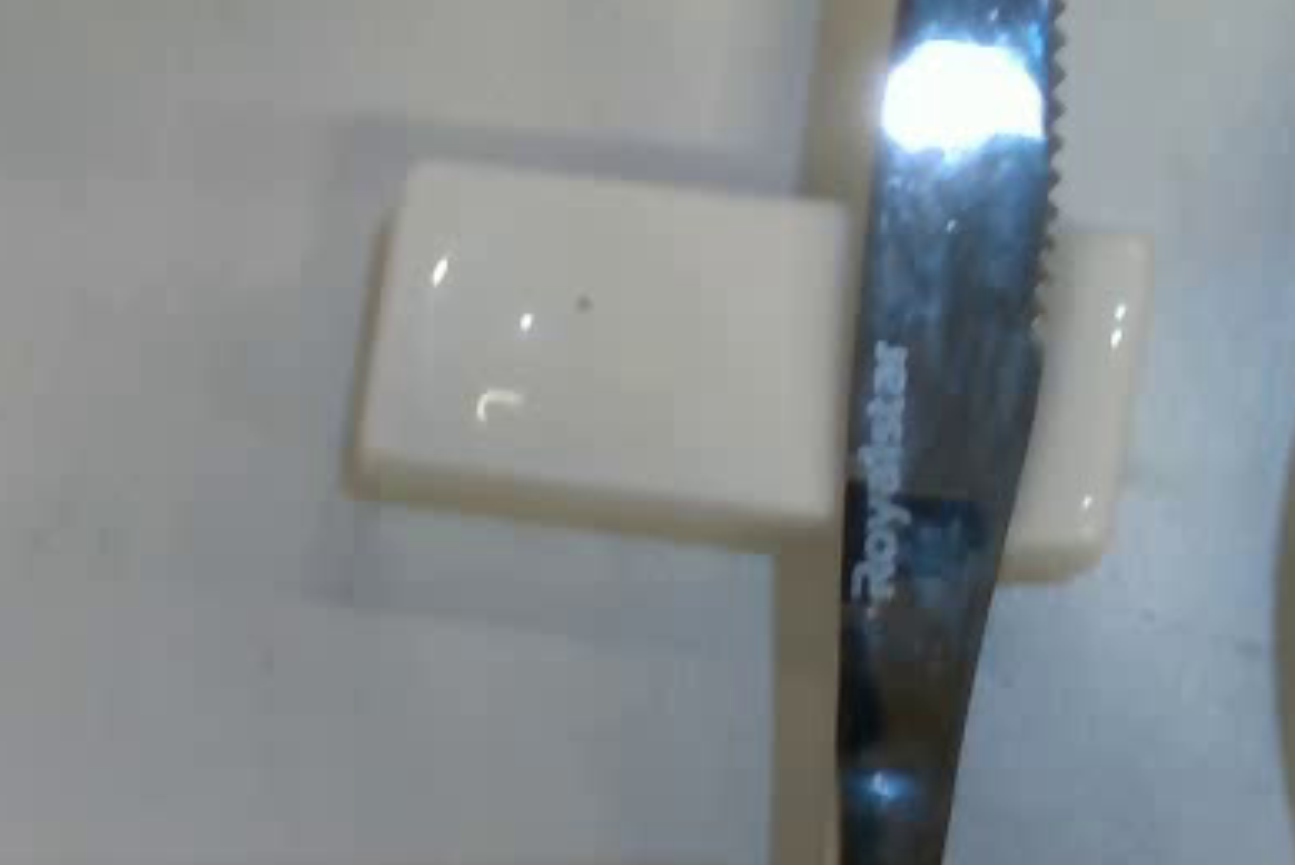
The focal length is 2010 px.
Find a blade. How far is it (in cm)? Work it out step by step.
Location: (946, 359)
Opposite edges: (843, 586), (989, 602)
Span in pixels = sqrt((989 - 843)^2 + (602 - 586)^2) = 147 px
Real span ≈ 1.4 cm
Depth = focal length * real span / span in pixels = 2010 * 1.4 / 147 = 19.1 cm
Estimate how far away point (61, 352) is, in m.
0.22
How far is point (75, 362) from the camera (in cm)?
22.0
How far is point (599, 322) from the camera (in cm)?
19.7
